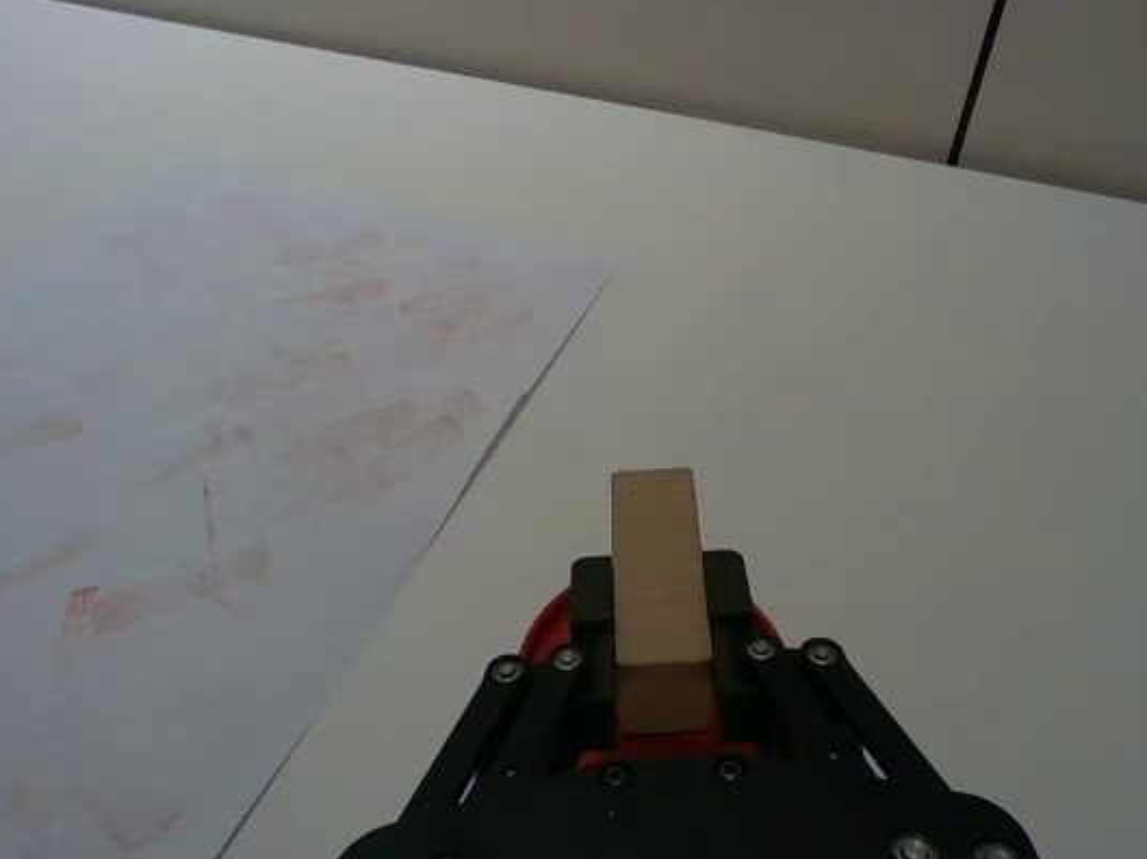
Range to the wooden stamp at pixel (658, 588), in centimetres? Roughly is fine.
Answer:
The depth is 17 cm.
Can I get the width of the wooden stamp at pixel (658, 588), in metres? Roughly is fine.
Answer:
That'd be about 0.02 m.
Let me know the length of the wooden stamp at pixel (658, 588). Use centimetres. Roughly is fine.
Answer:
Somewhere around 5 cm.
